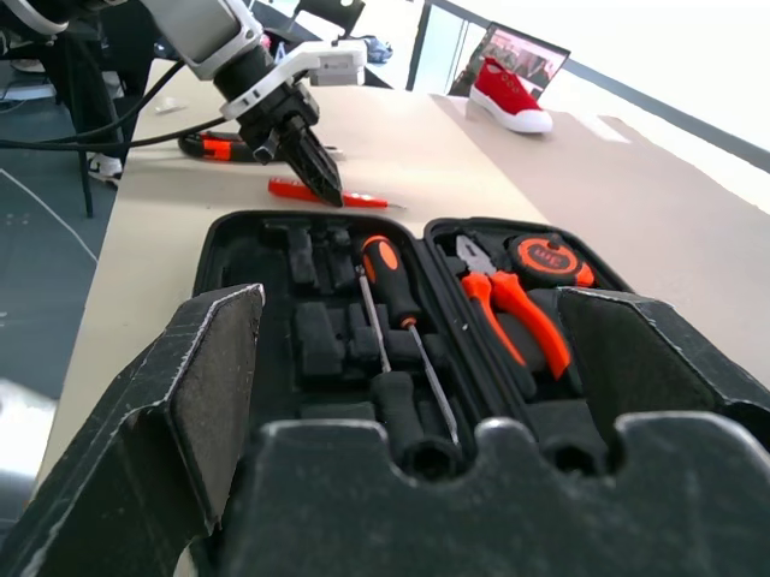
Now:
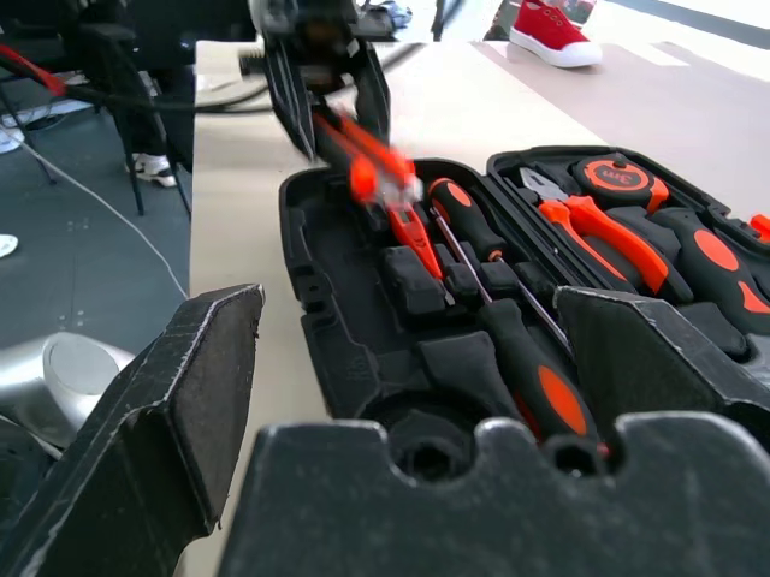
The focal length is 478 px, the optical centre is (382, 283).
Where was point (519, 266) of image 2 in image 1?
[426, 337]
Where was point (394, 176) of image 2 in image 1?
moved
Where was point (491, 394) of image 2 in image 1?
hidden
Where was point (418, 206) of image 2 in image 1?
[348, 261]
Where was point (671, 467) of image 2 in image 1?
on the gripper
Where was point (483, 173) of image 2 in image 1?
[418, 237]
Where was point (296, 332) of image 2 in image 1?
hidden
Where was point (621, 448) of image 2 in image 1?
on the gripper
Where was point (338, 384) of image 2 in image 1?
hidden
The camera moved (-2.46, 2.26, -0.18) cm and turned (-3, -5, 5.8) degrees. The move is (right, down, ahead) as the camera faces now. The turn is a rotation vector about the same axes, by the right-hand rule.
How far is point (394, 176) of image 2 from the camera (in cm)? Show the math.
Match in image 1: it moved, so can't triangulate
Depth by eye: about 21.0 cm
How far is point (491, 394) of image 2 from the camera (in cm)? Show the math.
Match in image 1: hidden, so can't triangulate
Depth by eye: about 19.6 cm
